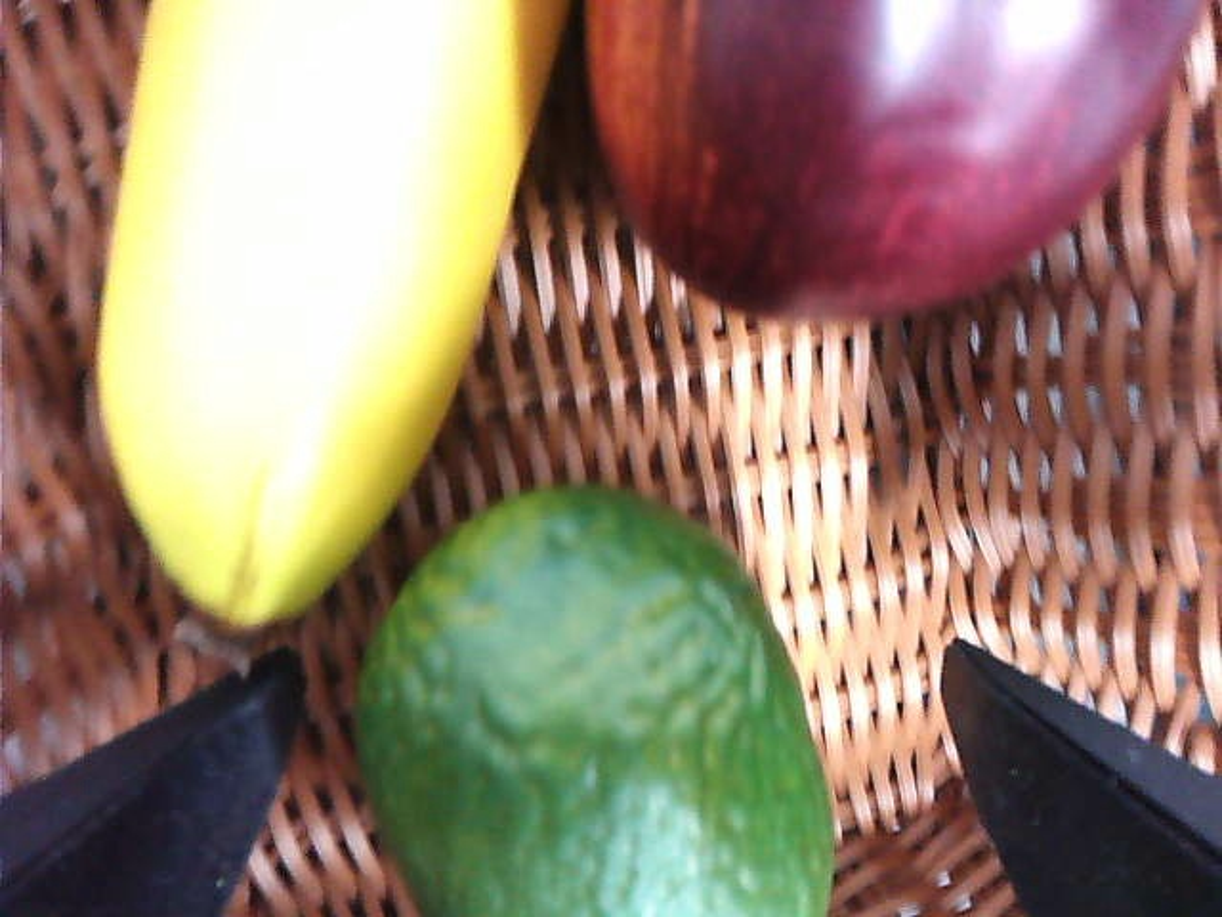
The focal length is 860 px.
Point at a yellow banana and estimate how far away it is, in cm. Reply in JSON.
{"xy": [325, 161], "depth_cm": 9.1}
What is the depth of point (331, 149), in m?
0.09
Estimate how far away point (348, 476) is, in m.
0.10
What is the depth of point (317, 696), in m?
0.14
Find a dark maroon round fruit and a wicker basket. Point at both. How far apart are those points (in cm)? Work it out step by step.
Dark maroon round fruit: pixel (821, 157), depth: about 8.2 cm
Wicker basket: pixel (990, 469), depth: about 14.3 cm
Gap across the image: about 5.1 cm
Depth gap = 14.3 - 8.2 = 6.1 cm
Distance = sqrt(gap across the image^2 + depth gap^2) = sqrt(5.1^2 + 6.1^2) = 8.0 cm
